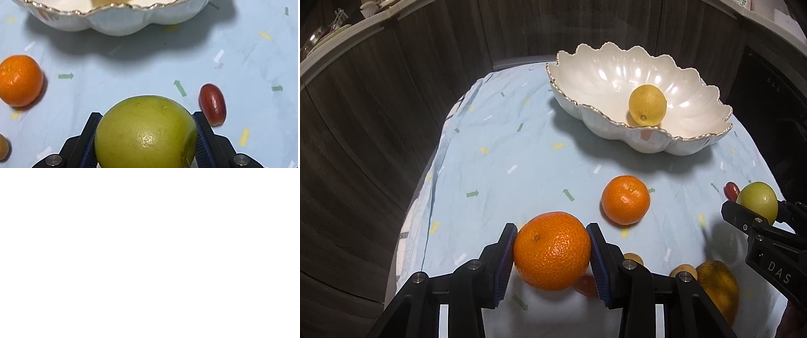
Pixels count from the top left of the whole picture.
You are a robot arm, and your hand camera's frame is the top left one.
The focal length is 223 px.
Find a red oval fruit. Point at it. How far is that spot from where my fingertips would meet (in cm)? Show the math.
Where the fingertips would meet: pixel (148, 120), depth ≈ 12.9 cm
Red oval fruit: pixel (212, 103), depth ≈ 15.7 cm
Ahead = object depth - fingertip depth = 15.7 - 12.9 = 2.8 cm
Right of the fingertips ≈ 4.7 cm
Down from the fingertips ≈ -0.4 cm
Straight-line distance = sqrt(ahead^2 + right^2 + down^2) = sqrt(2.8^2 + 4.7^2 + (-0.4)^2) = 5.5 cm
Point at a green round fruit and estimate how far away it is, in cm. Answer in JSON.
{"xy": [145, 145], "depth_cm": 7.9}
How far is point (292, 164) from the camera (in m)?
0.133
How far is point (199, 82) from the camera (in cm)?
18.2
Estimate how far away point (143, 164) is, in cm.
7.7
